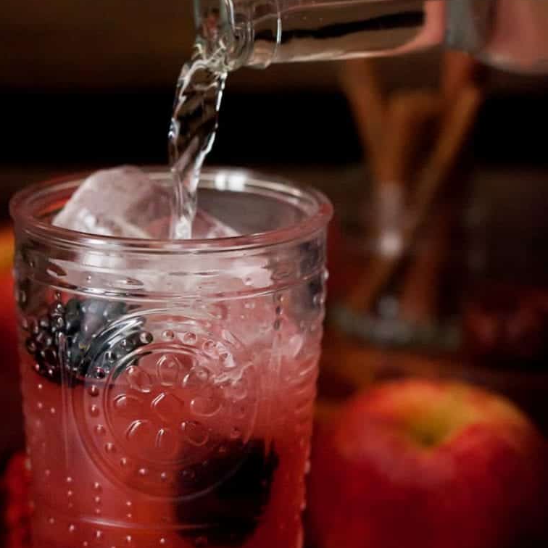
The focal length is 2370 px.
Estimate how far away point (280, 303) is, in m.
0.54
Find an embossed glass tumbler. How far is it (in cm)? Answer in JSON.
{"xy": [172, 434], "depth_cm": 54.0}
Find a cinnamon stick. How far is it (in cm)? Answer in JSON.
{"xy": [422, 193], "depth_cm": 75.3}
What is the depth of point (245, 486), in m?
0.55
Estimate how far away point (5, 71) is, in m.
0.86
